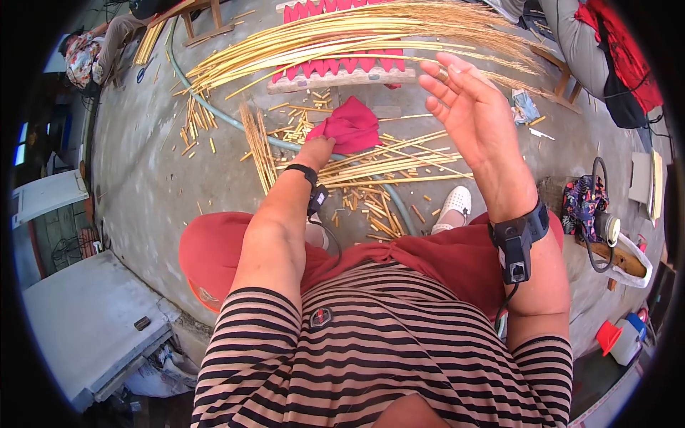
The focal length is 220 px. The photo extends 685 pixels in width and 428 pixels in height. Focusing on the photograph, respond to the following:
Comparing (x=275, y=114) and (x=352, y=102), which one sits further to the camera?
(x=275, y=114)

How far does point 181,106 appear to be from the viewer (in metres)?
0.685

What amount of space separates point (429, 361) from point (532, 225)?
16.7cm

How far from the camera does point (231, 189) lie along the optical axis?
73.1 centimetres

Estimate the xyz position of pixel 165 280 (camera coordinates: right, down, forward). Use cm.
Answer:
(-109.9, 40.4, 93.7)

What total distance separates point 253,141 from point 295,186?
412mm

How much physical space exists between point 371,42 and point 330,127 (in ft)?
1.042

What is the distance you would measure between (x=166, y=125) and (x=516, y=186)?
124.4 centimetres

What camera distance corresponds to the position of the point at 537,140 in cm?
54.9

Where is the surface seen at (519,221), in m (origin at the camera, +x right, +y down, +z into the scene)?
(0.151, 0.007, 0.150)

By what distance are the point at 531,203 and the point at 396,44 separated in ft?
1.152

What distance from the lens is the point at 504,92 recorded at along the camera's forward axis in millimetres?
530

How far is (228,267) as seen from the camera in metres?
0.292

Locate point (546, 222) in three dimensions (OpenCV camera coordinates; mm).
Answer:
(206, 9, 158)

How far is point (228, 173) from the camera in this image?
721 mm

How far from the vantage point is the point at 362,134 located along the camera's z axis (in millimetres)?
618

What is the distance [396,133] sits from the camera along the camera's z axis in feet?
2.042

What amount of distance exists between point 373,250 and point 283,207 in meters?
0.169

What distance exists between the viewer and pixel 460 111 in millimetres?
200
